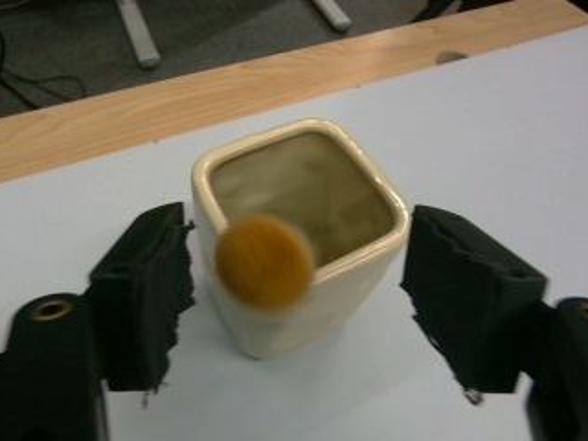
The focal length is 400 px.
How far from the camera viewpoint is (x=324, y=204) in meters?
0.226

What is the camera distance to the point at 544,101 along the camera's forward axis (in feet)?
1.341

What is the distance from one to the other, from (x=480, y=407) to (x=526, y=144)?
24.1 centimetres

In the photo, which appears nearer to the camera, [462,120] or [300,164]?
[300,164]

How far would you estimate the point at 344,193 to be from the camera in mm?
208

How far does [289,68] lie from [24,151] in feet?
0.870

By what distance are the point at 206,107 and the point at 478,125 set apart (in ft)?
0.826

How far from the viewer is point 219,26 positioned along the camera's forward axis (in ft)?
4.644

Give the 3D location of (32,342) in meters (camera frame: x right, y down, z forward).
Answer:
(-0.041, 0.019, 0.058)

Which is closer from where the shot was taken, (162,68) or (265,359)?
(265,359)

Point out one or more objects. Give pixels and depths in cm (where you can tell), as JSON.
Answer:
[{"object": "cream square cup", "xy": [298, 228]}, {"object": "small orange ball", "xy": [263, 258], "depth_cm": 10.9}]

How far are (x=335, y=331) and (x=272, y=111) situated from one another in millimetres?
200

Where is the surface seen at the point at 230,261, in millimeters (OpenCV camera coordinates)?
(-17, 11, 106)

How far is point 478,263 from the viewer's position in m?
0.079

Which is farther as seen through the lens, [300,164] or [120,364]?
[300,164]

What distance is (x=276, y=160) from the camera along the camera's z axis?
208 millimetres

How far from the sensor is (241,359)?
0.235 metres

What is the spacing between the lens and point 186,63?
128.3 centimetres
